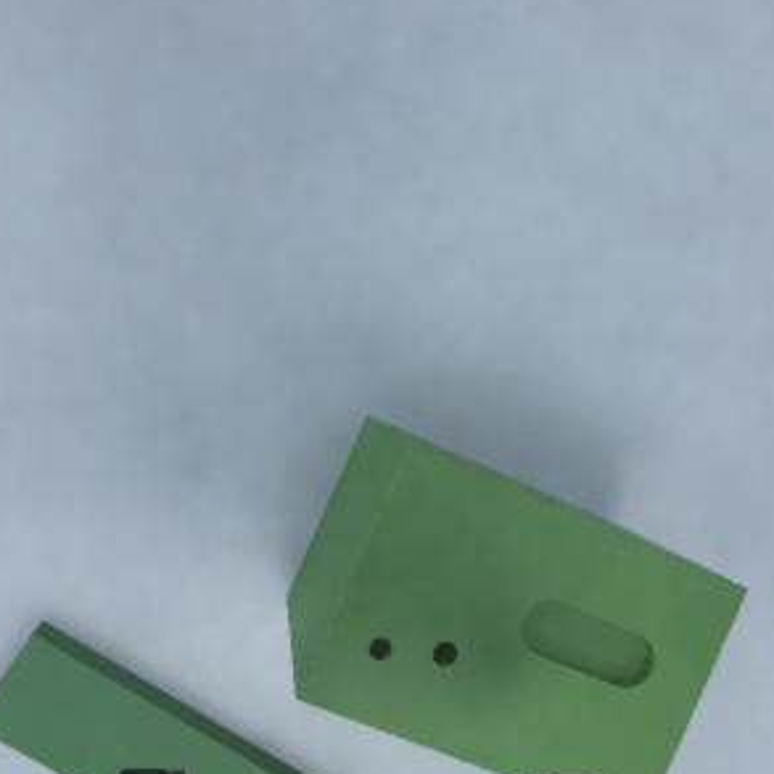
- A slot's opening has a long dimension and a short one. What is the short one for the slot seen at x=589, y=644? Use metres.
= 0.013
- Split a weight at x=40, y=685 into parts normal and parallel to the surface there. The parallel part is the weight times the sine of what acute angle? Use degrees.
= 0
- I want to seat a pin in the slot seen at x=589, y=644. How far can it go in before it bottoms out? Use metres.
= 0.004
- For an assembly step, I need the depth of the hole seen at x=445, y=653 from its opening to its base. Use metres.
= 0.007
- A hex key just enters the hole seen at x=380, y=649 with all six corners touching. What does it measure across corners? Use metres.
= 0.005
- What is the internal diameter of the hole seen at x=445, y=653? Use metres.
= 0.006
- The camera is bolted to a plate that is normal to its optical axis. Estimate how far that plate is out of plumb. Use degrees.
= 81
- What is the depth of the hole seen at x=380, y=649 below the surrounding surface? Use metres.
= 0.006
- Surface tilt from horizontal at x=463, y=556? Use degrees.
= 0
